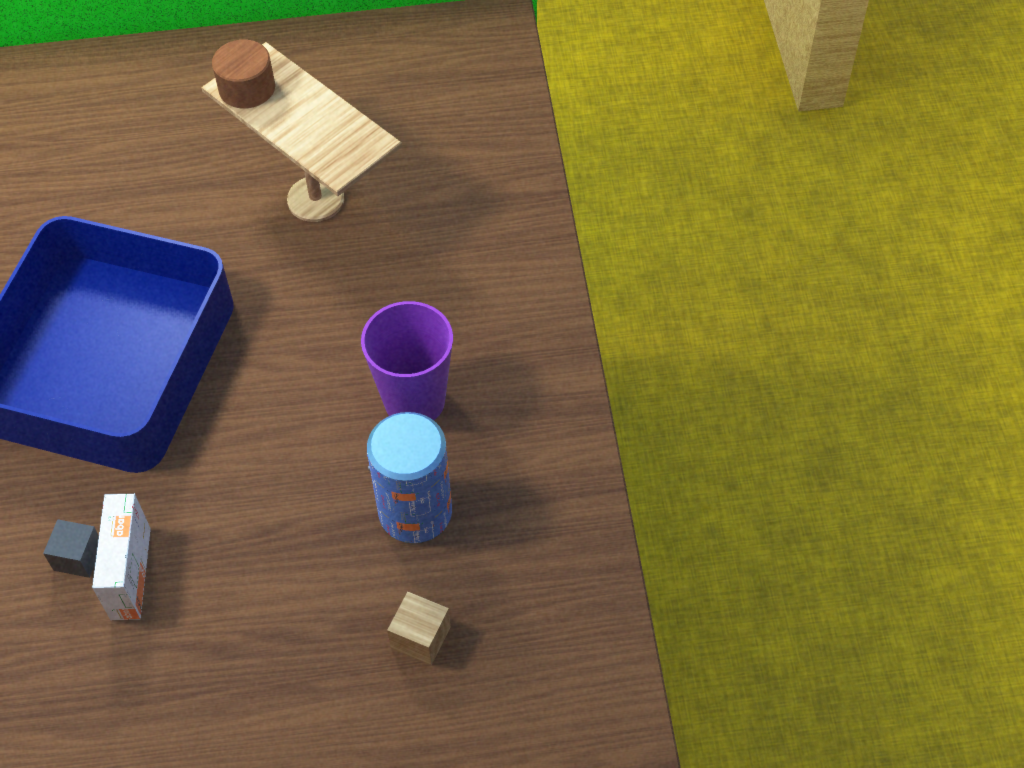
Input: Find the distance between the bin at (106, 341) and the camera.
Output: Estimated at 1.49 meters.
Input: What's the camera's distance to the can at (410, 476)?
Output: Close to 1.27 meters.
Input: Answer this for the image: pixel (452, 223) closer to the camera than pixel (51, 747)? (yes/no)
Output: no
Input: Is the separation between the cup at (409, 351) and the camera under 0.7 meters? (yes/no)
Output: no
